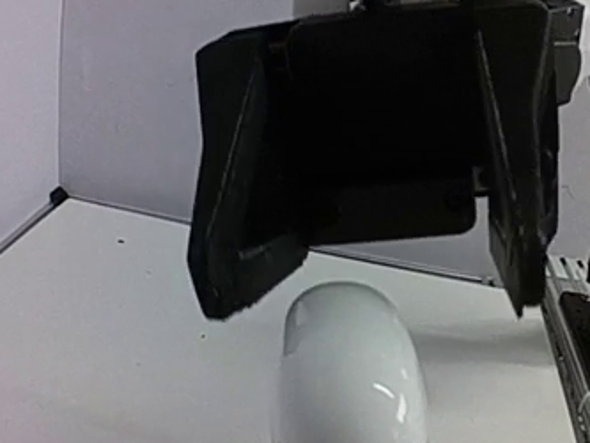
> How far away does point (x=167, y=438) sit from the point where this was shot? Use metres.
0.505 m.
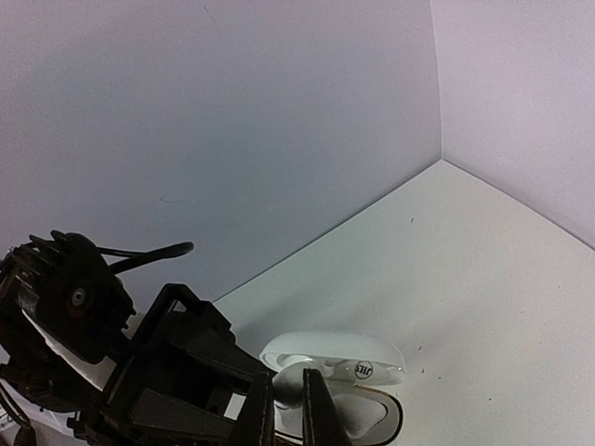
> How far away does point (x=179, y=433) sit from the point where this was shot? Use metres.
0.110 m.
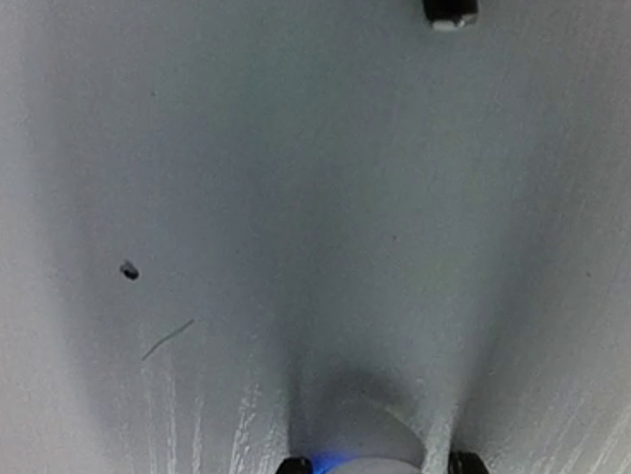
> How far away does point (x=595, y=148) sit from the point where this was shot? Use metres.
0.068 m.
